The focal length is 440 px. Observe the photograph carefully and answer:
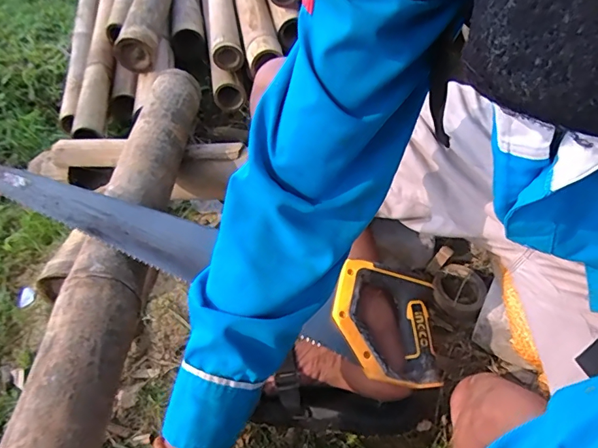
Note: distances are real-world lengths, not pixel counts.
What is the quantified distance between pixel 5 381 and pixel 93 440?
14.63 inches

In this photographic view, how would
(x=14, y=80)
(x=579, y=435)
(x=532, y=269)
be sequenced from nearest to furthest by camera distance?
(x=579, y=435)
(x=532, y=269)
(x=14, y=80)

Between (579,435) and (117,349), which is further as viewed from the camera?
(117,349)

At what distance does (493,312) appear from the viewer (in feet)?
1.89

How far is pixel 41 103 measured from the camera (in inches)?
47.94

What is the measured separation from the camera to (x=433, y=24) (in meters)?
0.31

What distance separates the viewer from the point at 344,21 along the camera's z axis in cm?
28.5

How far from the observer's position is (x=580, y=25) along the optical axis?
158mm

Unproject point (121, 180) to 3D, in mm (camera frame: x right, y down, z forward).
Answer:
(-237, -58, 593)

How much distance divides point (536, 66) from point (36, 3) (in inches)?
77.38

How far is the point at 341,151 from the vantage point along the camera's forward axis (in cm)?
33.6

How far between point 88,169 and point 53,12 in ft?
3.65

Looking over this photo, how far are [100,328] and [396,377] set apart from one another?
332 millimetres

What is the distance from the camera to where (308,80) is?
0.32 metres

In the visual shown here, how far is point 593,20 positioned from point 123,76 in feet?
3.48

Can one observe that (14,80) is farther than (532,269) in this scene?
Yes

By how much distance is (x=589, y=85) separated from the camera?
0.17 metres

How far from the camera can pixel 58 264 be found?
669 mm

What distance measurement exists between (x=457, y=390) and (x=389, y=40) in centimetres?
42.4

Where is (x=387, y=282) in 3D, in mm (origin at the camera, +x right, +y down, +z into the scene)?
(114, 75, 568)

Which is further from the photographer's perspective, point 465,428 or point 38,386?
point 465,428

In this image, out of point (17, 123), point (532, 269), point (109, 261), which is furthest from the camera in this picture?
point (17, 123)

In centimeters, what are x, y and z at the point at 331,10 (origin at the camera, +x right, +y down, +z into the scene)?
(2.2, -14.3, 29.6)
